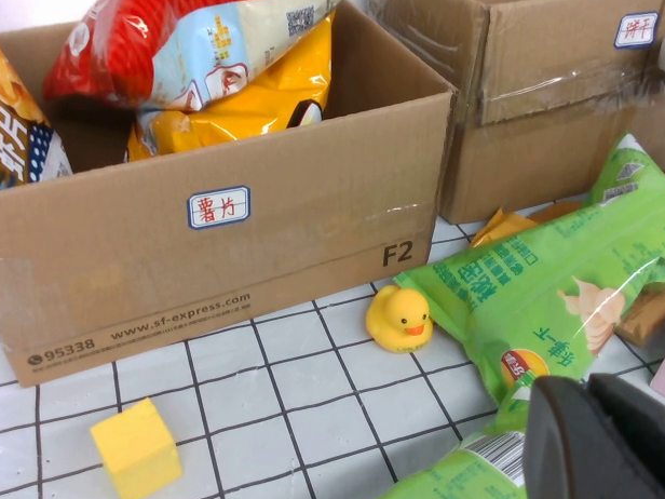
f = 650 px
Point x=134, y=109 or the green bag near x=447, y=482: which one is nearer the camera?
Closer: the green bag near x=447, y=482
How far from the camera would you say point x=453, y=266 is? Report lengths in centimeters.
Around 43.5 centimeters.
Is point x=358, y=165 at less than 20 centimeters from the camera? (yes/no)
No.
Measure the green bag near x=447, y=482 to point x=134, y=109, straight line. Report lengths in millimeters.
Roughly 298 millimeters in a straight line.
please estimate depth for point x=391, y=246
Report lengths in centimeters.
About 47.9 centimeters.
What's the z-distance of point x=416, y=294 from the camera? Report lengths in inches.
Looks like 17.1 inches.
